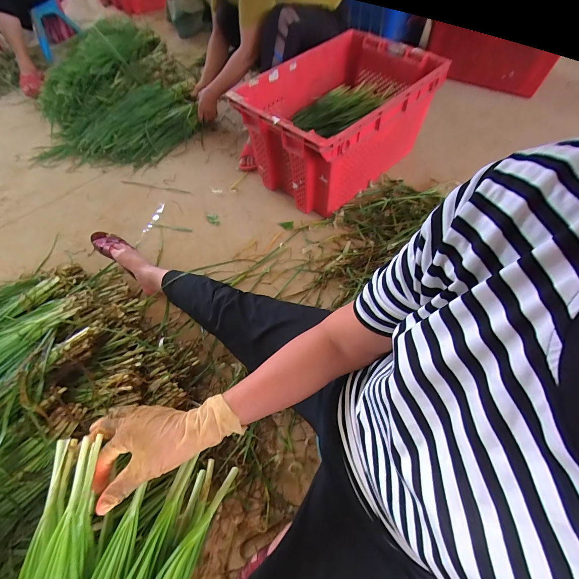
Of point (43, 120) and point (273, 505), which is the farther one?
point (43, 120)

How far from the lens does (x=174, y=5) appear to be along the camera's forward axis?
1.739 metres

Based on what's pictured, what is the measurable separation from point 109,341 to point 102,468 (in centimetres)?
42.7

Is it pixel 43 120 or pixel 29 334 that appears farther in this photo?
pixel 43 120

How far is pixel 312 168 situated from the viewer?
2.770 feet

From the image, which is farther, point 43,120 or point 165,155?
point 43,120

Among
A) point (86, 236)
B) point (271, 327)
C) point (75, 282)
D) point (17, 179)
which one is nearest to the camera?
point (271, 327)

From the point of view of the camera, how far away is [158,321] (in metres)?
0.837

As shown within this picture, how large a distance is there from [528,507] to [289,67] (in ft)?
3.955

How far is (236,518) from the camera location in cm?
59.2

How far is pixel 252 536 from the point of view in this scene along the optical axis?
572mm

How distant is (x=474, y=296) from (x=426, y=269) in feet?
0.149

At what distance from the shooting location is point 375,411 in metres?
0.287

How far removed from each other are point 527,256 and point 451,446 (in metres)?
0.140

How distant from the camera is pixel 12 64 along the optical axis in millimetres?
1566

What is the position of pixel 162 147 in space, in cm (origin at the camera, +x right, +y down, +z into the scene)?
(-53.7, -60.3, 121.4)

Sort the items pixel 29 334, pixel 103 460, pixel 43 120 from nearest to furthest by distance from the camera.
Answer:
1. pixel 103 460
2. pixel 29 334
3. pixel 43 120

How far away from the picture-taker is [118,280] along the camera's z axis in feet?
2.937

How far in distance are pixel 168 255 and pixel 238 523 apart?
0.758 meters

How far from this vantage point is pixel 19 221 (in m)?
1.013

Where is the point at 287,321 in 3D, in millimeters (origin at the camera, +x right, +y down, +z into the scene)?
(-4, 59, 541)

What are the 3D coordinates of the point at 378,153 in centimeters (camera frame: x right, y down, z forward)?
(30.3, -46.7, 98.2)

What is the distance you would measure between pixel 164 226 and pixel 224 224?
0.702ft
